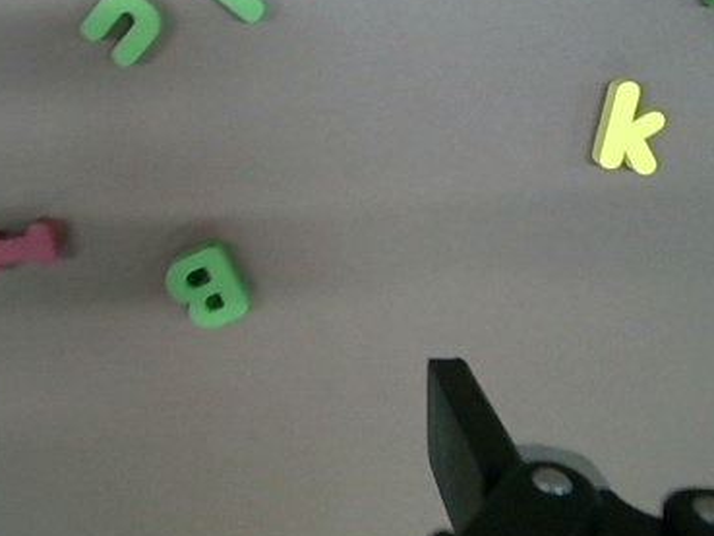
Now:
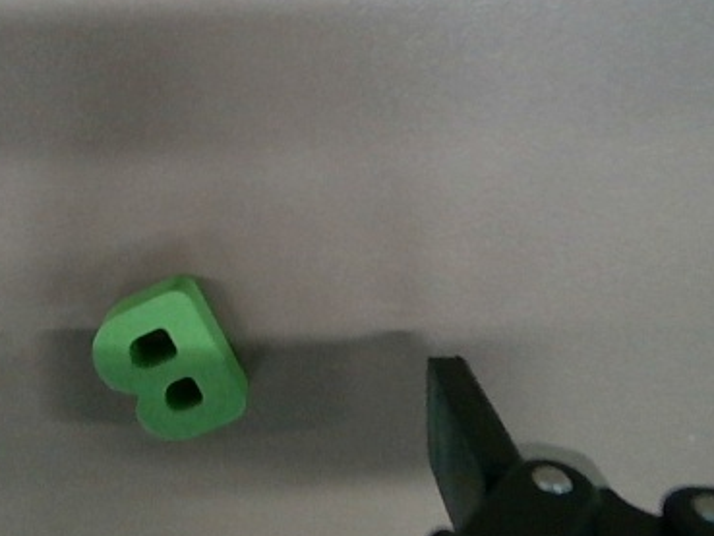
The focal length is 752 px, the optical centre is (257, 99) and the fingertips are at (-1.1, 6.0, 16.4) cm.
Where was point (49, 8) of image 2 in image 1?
[146, 100]
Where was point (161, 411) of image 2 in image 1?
[202, 311]
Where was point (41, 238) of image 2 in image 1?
[140, 218]
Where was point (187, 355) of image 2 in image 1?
[217, 282]
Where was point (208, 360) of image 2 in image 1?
[228, 285]
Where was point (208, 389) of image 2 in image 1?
[227, 300]
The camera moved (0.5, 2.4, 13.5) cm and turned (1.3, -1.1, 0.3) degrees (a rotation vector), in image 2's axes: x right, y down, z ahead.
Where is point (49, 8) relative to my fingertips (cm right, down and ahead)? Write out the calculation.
In image 1: (146, 100)
Lens distortion: small
With the camera's turn undone = (146, 100) rotated by (-1.3, 1.1, -0.3) degrees = (161, 118)
Parallax in x = 161 - 49 = 112 px
Pixels from centre = 161 - 257 = -96 px
Depth = (focal length * move right - pixels from centre * move ahead) / parallax = (752 * 0.5 - (-96) * 13.5) / 112 = (376 - (-1296)) / 112 = 1672 / 112 = 14.9 cm
Right of the camera = (x - centre x) * depth / focal length = (49 - 257) * 14.9 / 752 = -4.1 cm
Down from the camera = (y - centre y) * depth / focal length = (8 - 99) * 14.9 / 752 = -1.8 cm
From the fingertips = (right, down, depth) - fingertips = (-4.1, -1.8, 14.9) - (-1.1, 6.0, 16.4) = (-3.0, -7.8, -1.5) cm
If I closed now, would that point be between the fingertips? no
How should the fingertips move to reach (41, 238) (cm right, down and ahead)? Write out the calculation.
In image 1: (140, 218)
Lens distortion: small
With the camera's turn undone = (140, 218) rotated by (-1.3, 1.1, -0.3) degrees = (155, 236)
Parallax in x = 155 - 41 = 114 px
Pixels from centre = 155 - 257 = -102 px
Depth = (focal length * move right - pixels from centre * move ahead) / parallax = (752 * 0.5 - (-102) * 13.5) / 114 = (376 - (-1377)) / 114 = 1753 / 114 = 15.4 cm
Right of the camera = (x - centre x) * depth / focal length = (41 - 257) * 15.4 / 752 = -4.4 cm
Down from the camera = (y - centre y) * depth / focal length = (238 - 99) * 15.4 / 752 = 2.8 cm
From the fingertips = (right, down, depth) - fingertips = (-4.4, 2.8, 15.4) - (-1.1, 6.0, 16.4) = (-3.3, -3.2, -1.0) cm
If I closed now, would that point be between the fingertips? no
